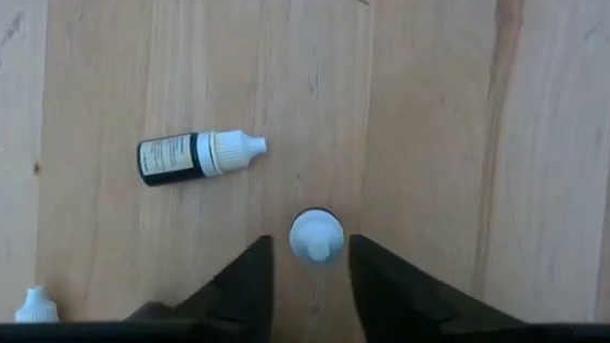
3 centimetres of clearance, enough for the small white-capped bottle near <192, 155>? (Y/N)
Y
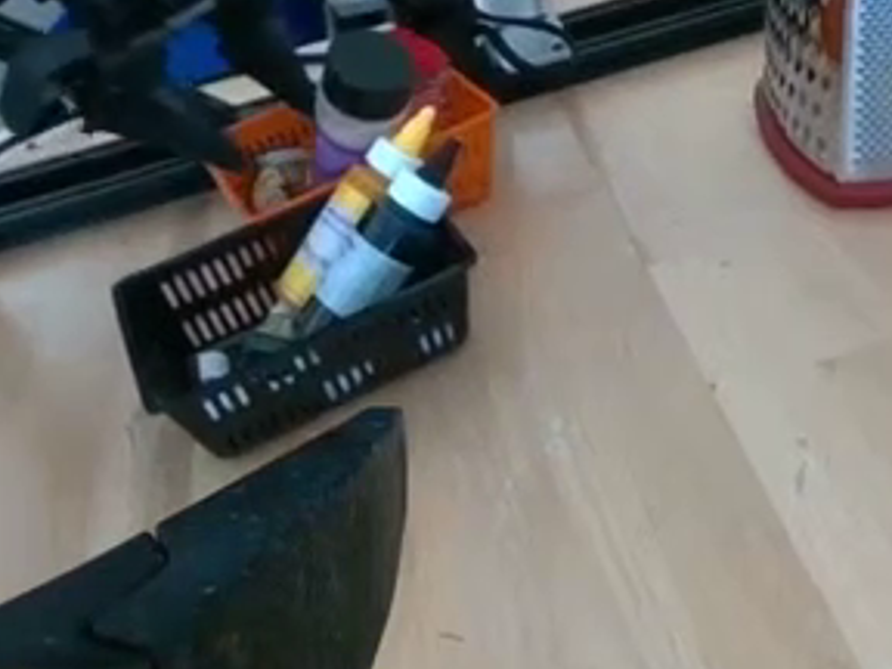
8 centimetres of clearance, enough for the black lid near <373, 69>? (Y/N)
Y
